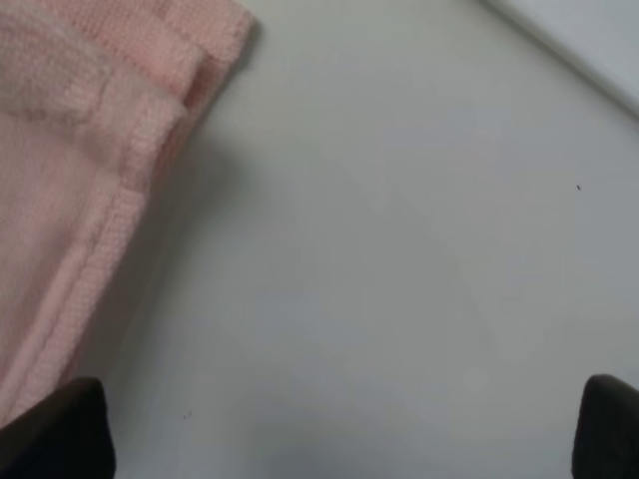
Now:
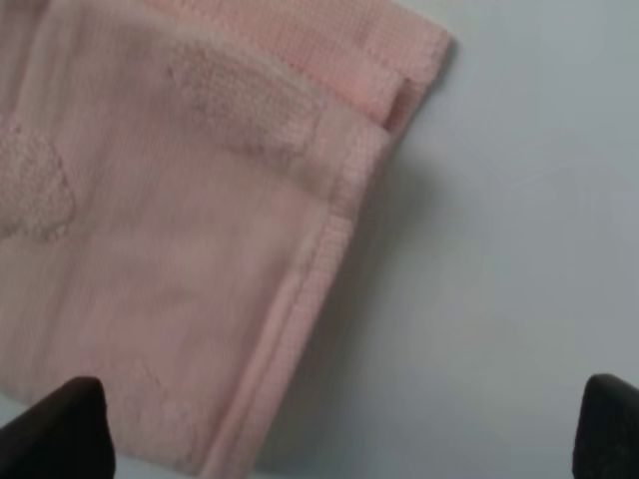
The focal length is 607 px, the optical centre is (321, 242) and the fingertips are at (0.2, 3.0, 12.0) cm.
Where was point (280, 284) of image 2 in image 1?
[61, 258]
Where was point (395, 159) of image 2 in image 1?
[198, 137]
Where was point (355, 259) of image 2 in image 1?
[155, 242]
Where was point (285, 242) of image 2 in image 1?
[68, 214]
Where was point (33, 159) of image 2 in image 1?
out of view
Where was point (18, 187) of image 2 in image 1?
out of view
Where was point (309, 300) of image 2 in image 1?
[93, 276]
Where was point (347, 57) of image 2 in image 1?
[145, 26]
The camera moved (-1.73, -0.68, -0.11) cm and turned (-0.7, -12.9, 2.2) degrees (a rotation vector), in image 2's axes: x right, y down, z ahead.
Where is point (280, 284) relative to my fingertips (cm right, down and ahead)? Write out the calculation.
Same point in image 1: (61, 258)
Lens distortion: small
Corrected for the turn = (61, 258) rotated by (0.7, 12.9, -2.2) degrees = (211, 257)
Shift in x = 211 - 280 = -69 px
Pixels from centre = 211 - 321 = -110 px
Depth = (focal length * move right - pixels from centre * move ahead) / shift = (607 * (-1.73) - (-110) * (-0.11)) / (-69) = (-1050.11 - 12.1) / (-69) = -1062.21 / (-69) = 15.4 cm
Right of the camera = (x - centre x) * depth / focal length = (280 - 321) * 15.4 / 607 = -1.0 cm
Down from the camera = (y - centre y) * depth / focal length = (284 - 242) * 15.4 / 607 = 1.1 cm
Offset = (right, down, depth) - fingertips = (-1.0, 1.1, 15.4) - (0.2, 3.0, 12.0) = (-1.2, -1.9, 3.4) cm
Would closing now pinch that exact spot? no
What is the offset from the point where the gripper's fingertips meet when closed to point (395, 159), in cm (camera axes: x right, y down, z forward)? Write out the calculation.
Same point in image 1: (198, 137)
Lens distortion: small
Corrected for the turn = (198, 137) rotated by (0.7, 12.9, -2.2) degrees = (332, 134)
Shift in x = 332 - 395 = -63 px
Pixels from centre = 332 - 321 = 11 px
Depth = (focal length * move right - pixels from centre * move ahead) / shift = (607 * (-1.73) - 11 * (-0.11)) / (-63) = (-1050.11 - (-1.21)) / (-63) = -1048.9 / (-63) = 16.6 cm
Right of the camera = (x - centre x) * depth / focal length = (395 - 321) * 16.6 / 607 = 2.0 cm
Down from the camera = (y - centre y) * depth / focal length = (159 - 242) * 16.6 / 607 = -2.3 cm
Offset = (right, down, depth) - fingertips = (2.0, -2.3, 16.6) - (0.2, 3.0, 12.0) = (1.8, -5.3, 4.6) cm
Would closing now pinch that exact spot? no
